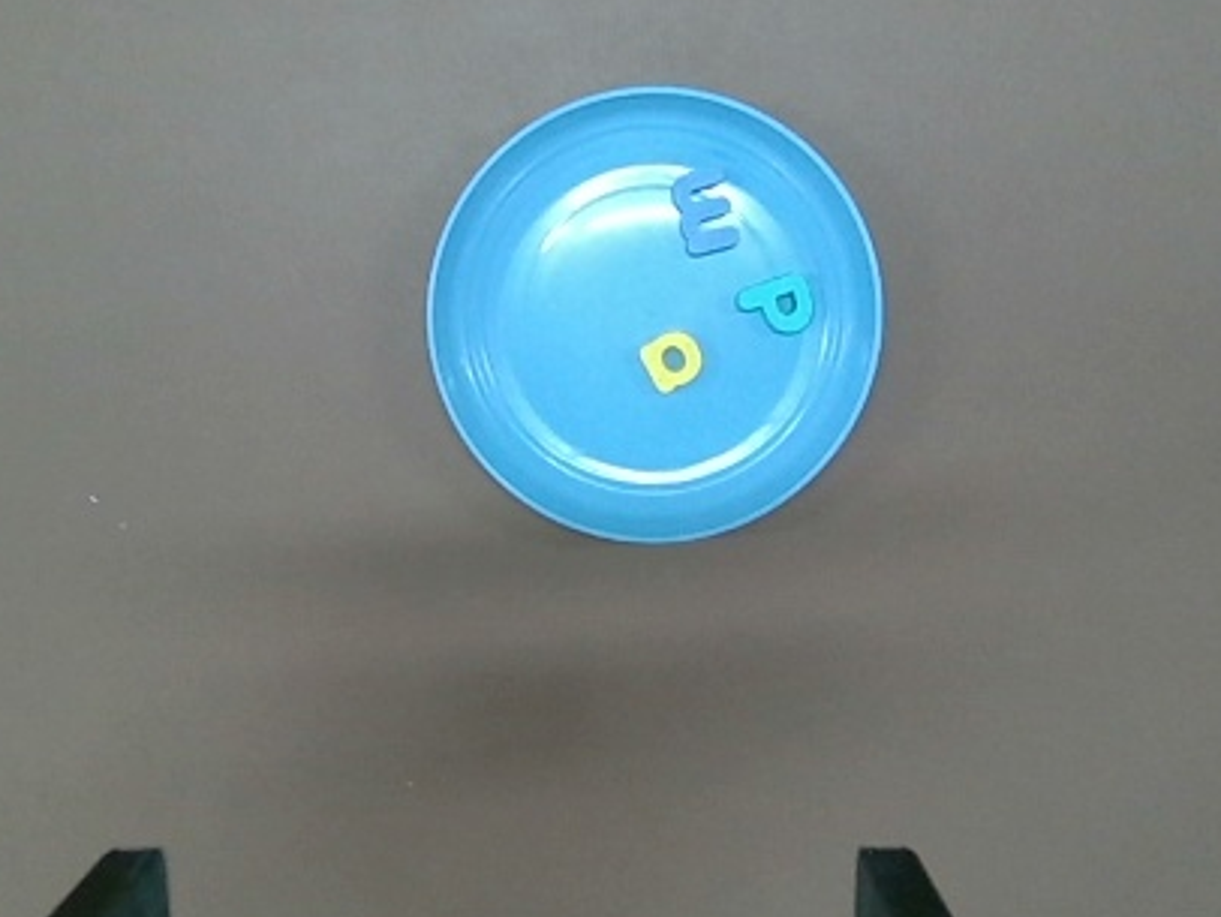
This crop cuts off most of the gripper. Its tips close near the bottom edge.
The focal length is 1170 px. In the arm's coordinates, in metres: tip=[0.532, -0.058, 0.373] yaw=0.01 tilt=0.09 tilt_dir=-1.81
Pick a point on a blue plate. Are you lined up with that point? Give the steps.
Blue plate: at (657, 278)
Going straight down, the gripper lands at: (585, 432)
Offset right in the picture: about 0.034 m
Offset up in the picture: about 0.069 m
Picture right, in the arm's axes = (cos(yaw), sin(yaw)) = (cos(0.01), sin(0.01)) = (1.000, 0.010)
Picture up, in the arm's axes = (-sin(yaw), cos(yaw)) = (-0.010, 1.000)
Move = offset right * picture right + offset up * picture up = 0.034 * (1.000, 0.010) + 0.069 * (-0.010, 1.000) = (0.033, 0.069) m
Target = tip + move = (0.532, -0.058) + (0.033, 0.069) = (0.565, 0.011) m
Length of the move = sqrt(0.033^2 + 0.069^2) = 0.076 m
Lined up (within 0.02 m)? 0.076 >= 0.02, so no
